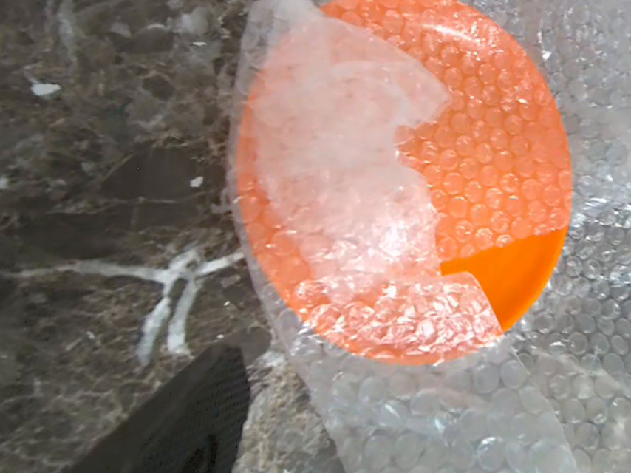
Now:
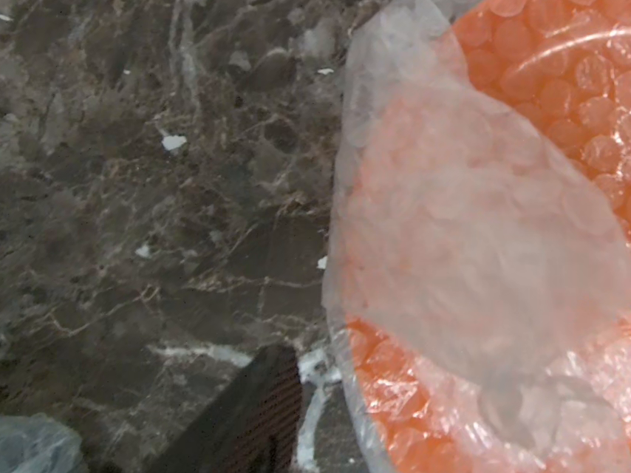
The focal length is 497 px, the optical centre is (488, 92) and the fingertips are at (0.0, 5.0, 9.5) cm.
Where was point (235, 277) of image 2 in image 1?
[107, 199]
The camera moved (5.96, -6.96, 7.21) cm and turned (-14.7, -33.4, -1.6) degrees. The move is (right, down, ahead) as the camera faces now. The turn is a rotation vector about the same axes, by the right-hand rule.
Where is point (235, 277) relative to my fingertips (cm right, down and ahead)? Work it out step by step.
In image 1: (107, 199)
Lens distortion: small
Corrected for the turn = (107, 199) rotated by (14.7, 33.4, 1.6) degrees = (456, 53)
Parallax in y = 53 - 277 = -224 px
Pixels from centre = 53 - 92 = -39 px
Depth = (focal length * move down - pixels from centre * move ahead) / parallax = (497 * (-6.96) - (-39) * 7.21) / (-224) = (-3459.12 - (-281.19)) / (-224) = -3177.93 / (-224) = 14.2 cm
Right of the camera ≈ -7.2 cm
Down from the camera ≈ 4.9 cm
From the fingertips = (right, down, depth) - fingertips = (-7.2, 4.9, 14.2) - (0.0, 5.0, 9.5) = (-7.2, -0.1, 4.7) cm
Is that point where the fingertips would close? no
